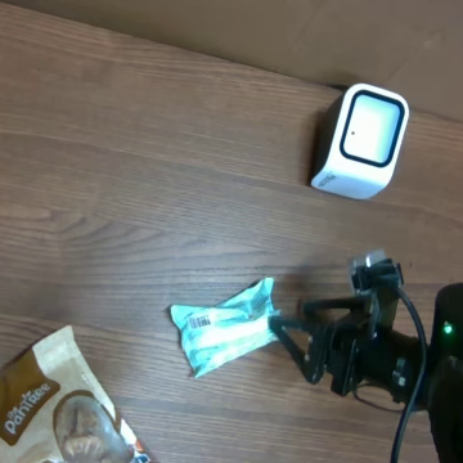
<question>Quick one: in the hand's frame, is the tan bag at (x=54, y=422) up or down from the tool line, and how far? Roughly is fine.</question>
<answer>27 centimetres down</answer>
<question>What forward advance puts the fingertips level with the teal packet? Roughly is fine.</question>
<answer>32 centimetres</answer>
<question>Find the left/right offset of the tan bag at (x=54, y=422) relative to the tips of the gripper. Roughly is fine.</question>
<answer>15 centimetres to the left</answer>
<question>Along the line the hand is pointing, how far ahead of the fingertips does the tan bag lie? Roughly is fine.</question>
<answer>21 centimetres</answer>
